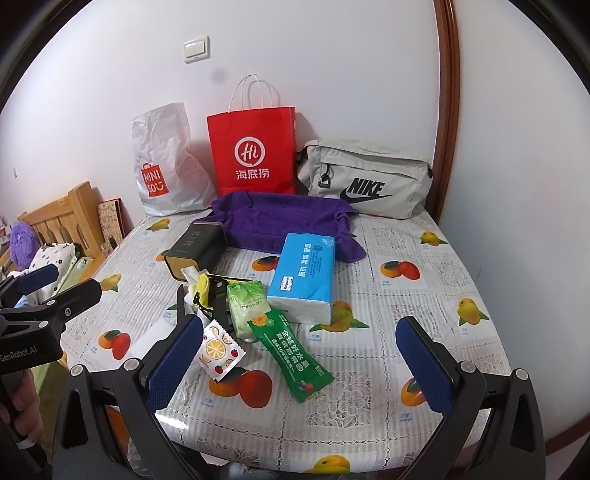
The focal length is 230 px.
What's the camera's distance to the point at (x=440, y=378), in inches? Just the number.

2.4

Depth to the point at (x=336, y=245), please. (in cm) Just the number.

42.9

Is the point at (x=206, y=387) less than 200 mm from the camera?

No.

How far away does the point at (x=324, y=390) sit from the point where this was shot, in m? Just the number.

0.242

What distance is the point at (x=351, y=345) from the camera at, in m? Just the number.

0.292

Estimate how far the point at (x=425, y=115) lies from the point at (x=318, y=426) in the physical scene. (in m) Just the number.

0.844

